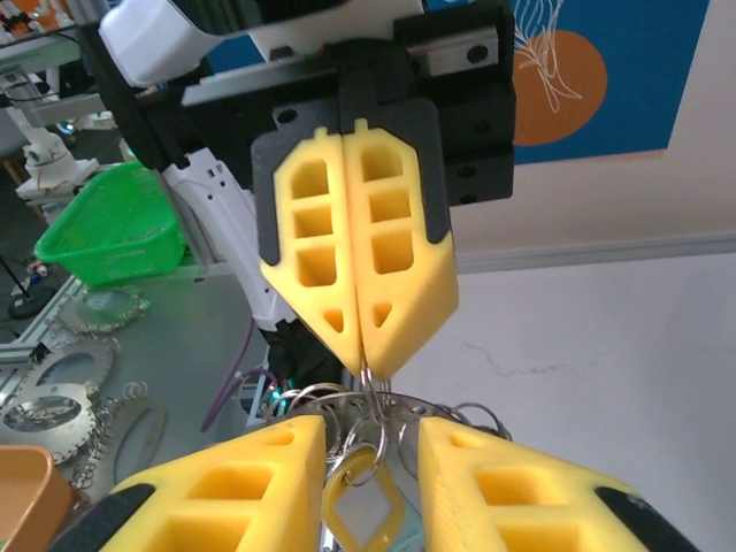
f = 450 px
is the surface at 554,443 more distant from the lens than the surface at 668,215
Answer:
no
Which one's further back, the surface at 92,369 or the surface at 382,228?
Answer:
surface at 92,369
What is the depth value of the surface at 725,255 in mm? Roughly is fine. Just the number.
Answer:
672
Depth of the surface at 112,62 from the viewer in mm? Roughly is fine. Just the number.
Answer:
368
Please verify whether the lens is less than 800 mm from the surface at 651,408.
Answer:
yes
